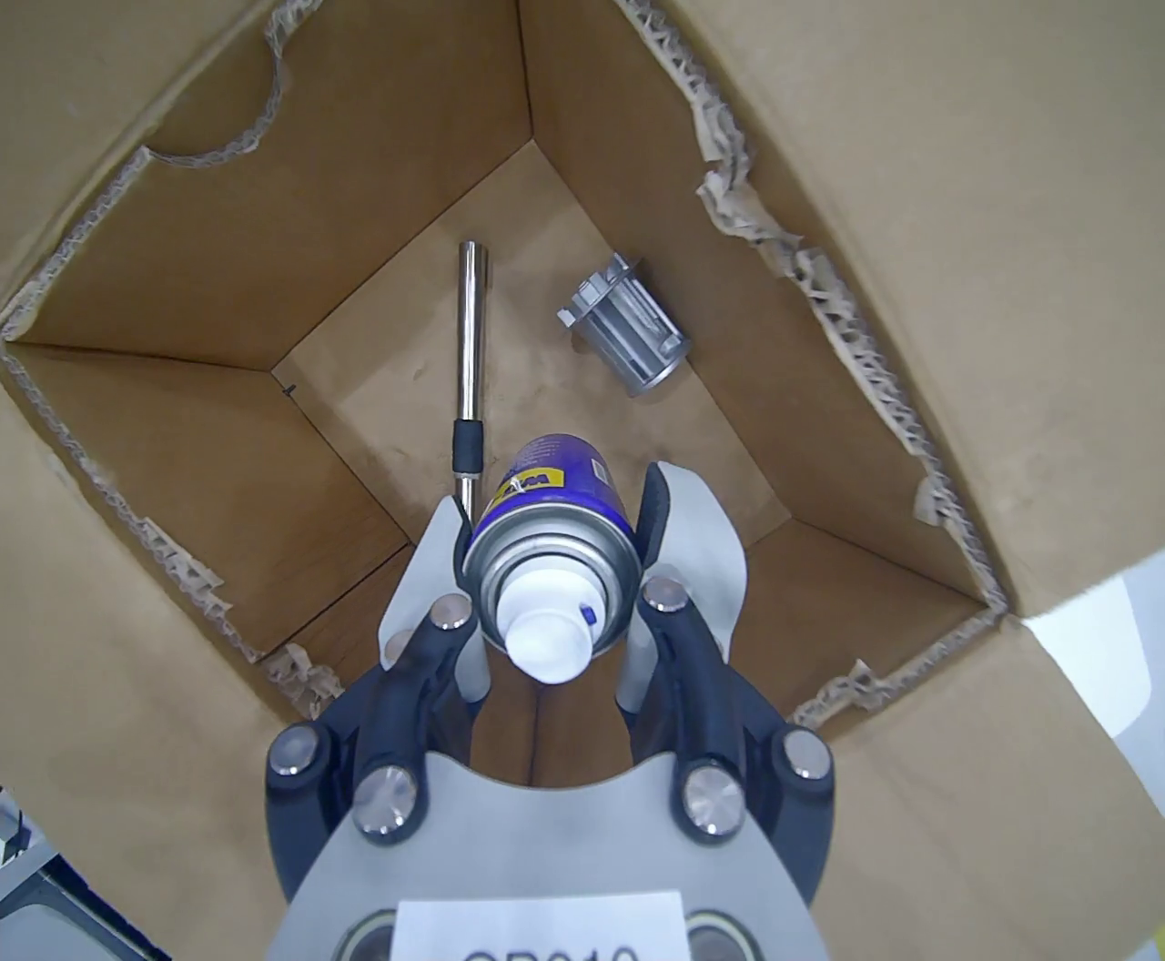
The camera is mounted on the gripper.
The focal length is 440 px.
At a 6.4 centimeters opening, is the grey ribbed cylinder too wide for the gripper fingers? Yes or no?
Answer: No
Toward the black grip at (468, 447), how far does the grey ribbed cylinder at (627, 336) need to go in each camera direction: left/right, up/down, forward/back? In cm, please.
Answer: Left 9.4 centimeters, down 6.0 centimeters, forward 3.0 centimeters
